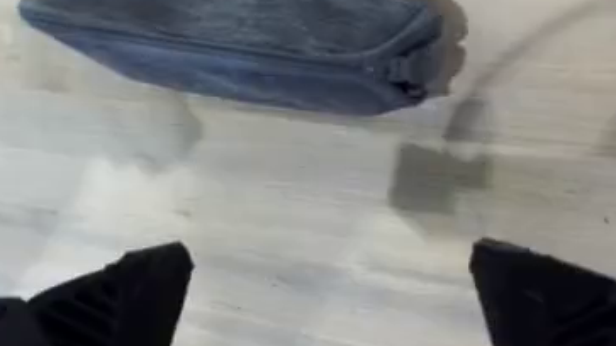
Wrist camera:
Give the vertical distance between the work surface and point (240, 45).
7.5 centimeters
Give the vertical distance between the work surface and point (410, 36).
5.8 centimeters
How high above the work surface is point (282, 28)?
7.6 centimeters
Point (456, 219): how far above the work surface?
0.0 centimeters
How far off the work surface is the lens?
36.1 centimeters
